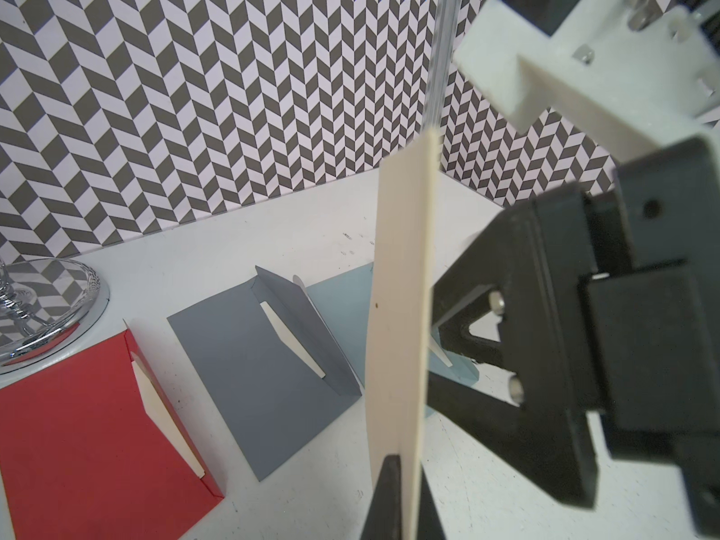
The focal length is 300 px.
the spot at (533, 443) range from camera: 0.07m
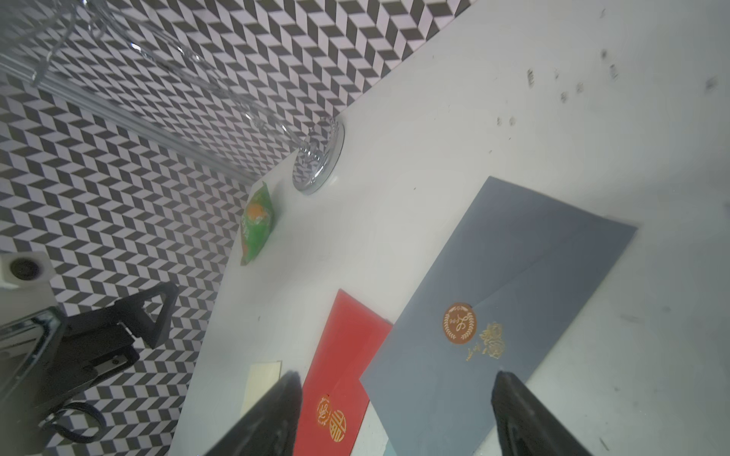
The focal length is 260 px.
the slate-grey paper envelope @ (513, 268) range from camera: 0.18m
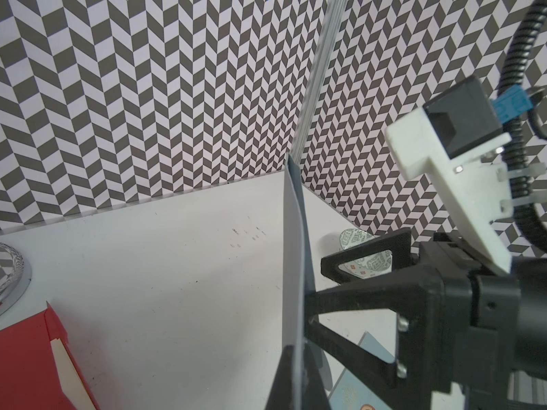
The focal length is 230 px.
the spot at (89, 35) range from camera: 0.36m
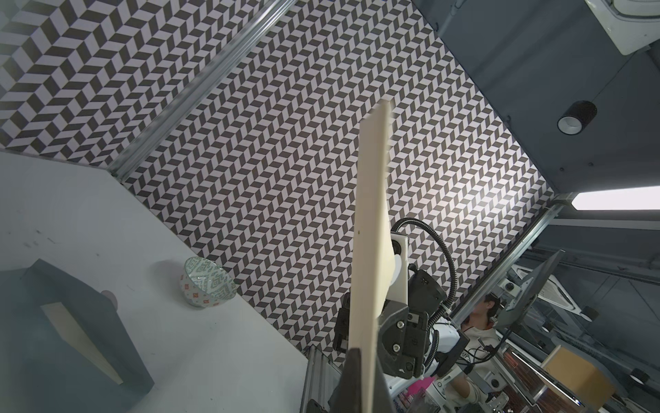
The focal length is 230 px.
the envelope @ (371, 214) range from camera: 0.08m
